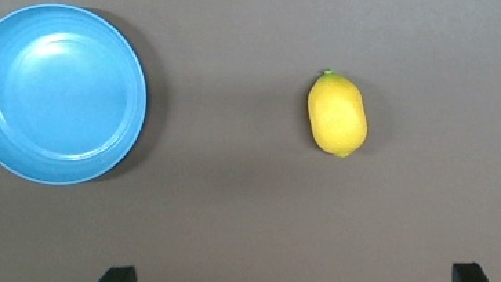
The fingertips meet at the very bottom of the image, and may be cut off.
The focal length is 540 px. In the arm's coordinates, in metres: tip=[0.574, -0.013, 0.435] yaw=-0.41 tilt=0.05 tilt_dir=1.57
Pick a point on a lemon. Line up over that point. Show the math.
Lemon: pixel (336, 109)
Spot straight below the gripper: (324, 107)
Gap right in the image ~ 0.012 m
Gap up in the image ~ -0.001 m
Image right, in the arm's axes = (cos(yaw), sin(yaw)) = (cos(-0.41), sin(-0.41)) = (0.917, -0.399)
Image up, in the arm's axes = (-sin(yaw), cos(yaw)) = (0.399, 0.917)
Move = gap right * image right + gap up * image up = 0.012 * (0.917, -0.399) + (-0.001) * (0.399, 0.917) = (0.011, -0.006) m
Target = tip + move = (0.574, -0.013) + (0.011, -0.006) = (0.585, -0.019) m
Distance to move = sqrt(0.011**2 + (-0.006)**2) = 0.013 m
Already lined up (within 0.02 m)? 0.013 < 0.02, so yes
